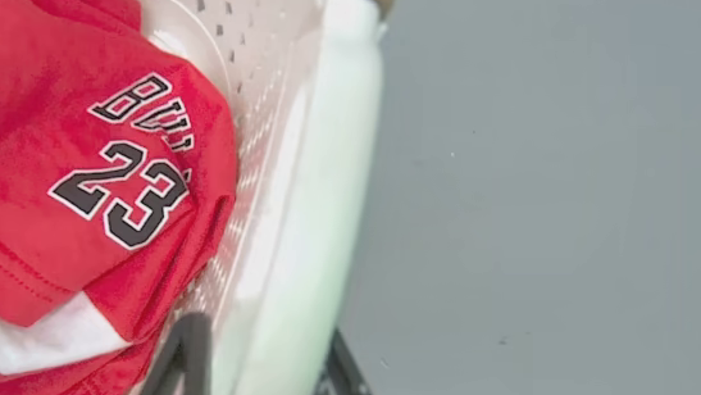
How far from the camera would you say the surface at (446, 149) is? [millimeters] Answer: About 402 millimeters.
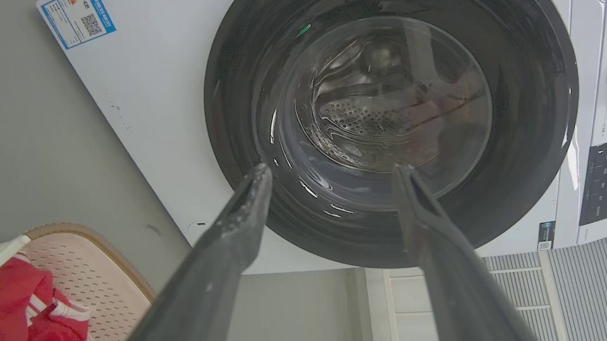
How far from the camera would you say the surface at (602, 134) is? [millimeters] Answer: About 423 millimeters.
